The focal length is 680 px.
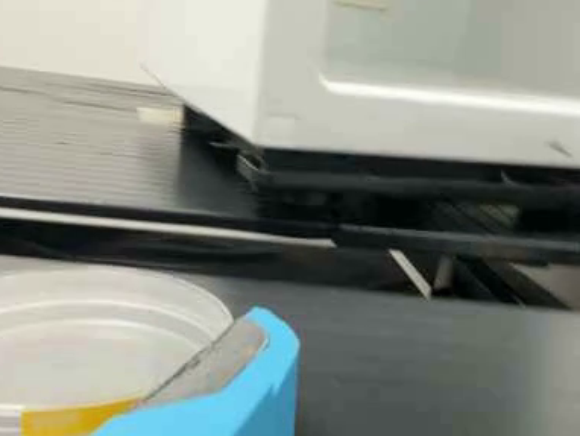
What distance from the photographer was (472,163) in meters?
0.417

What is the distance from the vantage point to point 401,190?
40.0 centimetres

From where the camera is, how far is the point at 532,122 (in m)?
0.403

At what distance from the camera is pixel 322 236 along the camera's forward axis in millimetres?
387

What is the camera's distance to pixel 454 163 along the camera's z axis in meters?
0.415

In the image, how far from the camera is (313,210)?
409 millimetres

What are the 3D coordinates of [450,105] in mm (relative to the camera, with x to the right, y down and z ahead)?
(88, -61, 387)

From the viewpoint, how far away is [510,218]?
16.92 inches

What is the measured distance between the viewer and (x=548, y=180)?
0.432 m

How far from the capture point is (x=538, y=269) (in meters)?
0.409
